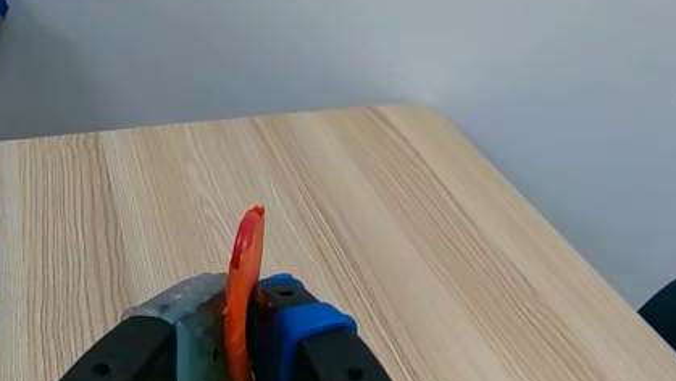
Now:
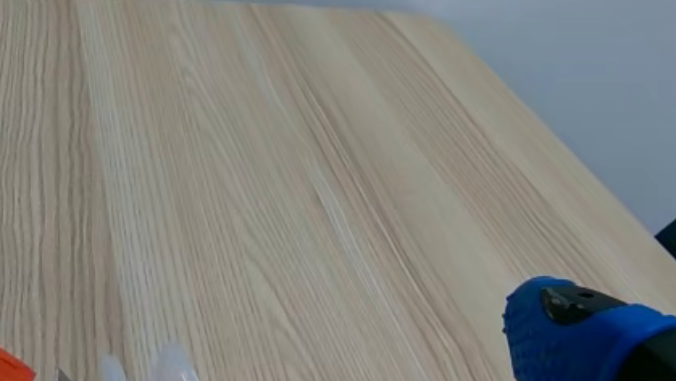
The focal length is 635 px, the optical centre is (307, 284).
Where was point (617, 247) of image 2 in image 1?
[602, 328]
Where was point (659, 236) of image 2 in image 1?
[641, 311]
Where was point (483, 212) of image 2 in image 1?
[476, 308]
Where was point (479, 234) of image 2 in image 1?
[474, 332]
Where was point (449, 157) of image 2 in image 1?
[443, 255]
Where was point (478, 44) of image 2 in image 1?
[467, 125]
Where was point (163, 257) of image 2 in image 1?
out of view
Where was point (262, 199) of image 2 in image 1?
hidden
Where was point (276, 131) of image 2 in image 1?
[287, 252]
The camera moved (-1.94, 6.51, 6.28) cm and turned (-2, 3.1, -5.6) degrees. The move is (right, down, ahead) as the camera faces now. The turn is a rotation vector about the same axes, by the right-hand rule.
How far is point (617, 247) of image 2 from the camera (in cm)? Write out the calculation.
Same point in image 1: (602, 328)
Lens distortion: small
Without the rotation = (602, 328) rotated by (2, -3.1, 5.6) degrees = (556, 331)
Parallax in y = 331 - 247 = 84 px
Pixels from centre = 331 - 284 = 47 px
Depth = (focal length × move down - pixels from centre × move ahead) / parallax = (635 × 6.51 - 47 × 6.28) / 84 = (4133.85 - 295.16) / 84 = 3838.69 / 84 = 45.7 cm
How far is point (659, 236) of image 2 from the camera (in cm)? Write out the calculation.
Same point in image 1: (641, 311)
Lens distortion: small
Without the rotation = (641, 311) rotated by (2, -3.1, 5.6) degrees = (595, 318)
Parallax in y = 318 - 236 = 82 px
Pixels from centre = 318 - 284 = 34 px
Depth = (focal length × move down - pixels from centre × move ahead) / parallax = (635 × 6.51 - 34 × 6.28) / 82 = (4133.85 - 213.52) / 82 = 3920.33 / 82 = 47.8 cm
